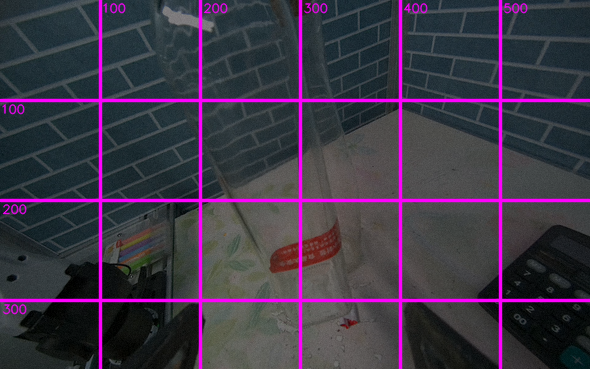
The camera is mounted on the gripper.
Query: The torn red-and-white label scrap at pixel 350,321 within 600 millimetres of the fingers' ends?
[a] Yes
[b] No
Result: [a] Yes
